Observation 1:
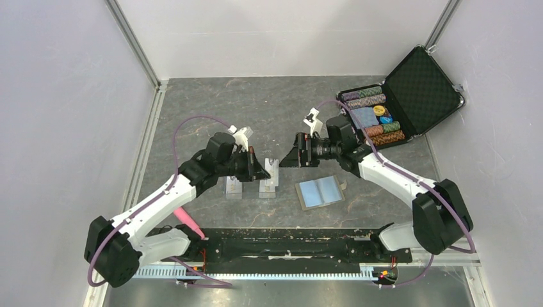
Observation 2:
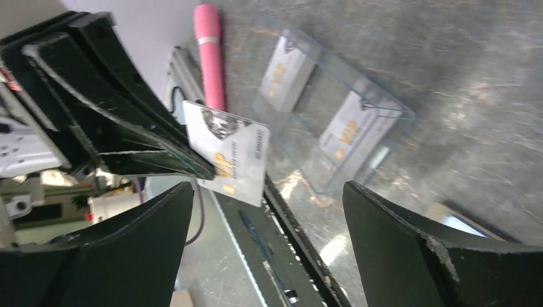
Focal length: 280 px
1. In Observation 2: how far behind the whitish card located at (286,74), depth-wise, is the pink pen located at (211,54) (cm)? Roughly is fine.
16cm.
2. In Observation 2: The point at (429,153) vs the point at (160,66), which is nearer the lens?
The point at (429,153).
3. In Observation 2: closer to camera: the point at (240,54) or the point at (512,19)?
The point at (512,19).
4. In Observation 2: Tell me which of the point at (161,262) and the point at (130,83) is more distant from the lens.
The point at (130,83).
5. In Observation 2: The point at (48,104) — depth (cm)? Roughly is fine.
16cm.
